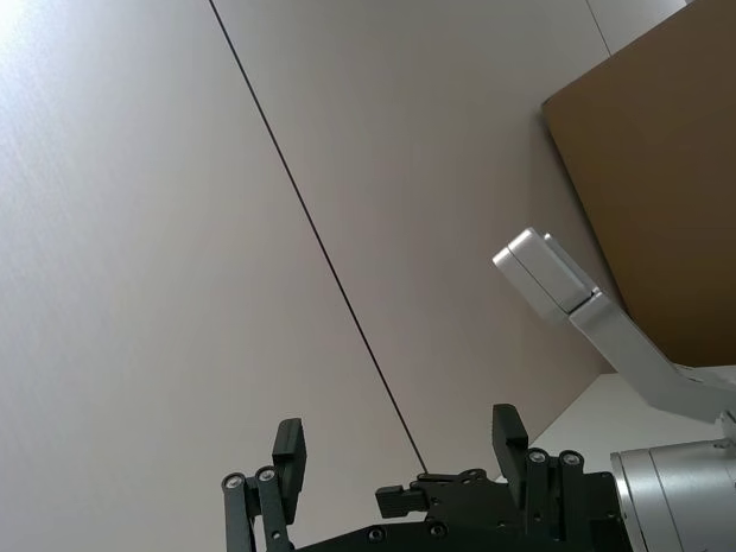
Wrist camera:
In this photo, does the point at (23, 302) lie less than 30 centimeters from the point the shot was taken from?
Nope.

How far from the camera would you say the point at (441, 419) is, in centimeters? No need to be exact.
Approx. 70 centimeters.

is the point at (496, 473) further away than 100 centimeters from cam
Nope.

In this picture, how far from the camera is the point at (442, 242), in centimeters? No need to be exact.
Approx. 76 centimeters.

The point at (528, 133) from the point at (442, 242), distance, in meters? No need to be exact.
Approx. 0.36 meters.

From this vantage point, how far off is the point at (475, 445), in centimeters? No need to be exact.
Approx. 72 centimeters.

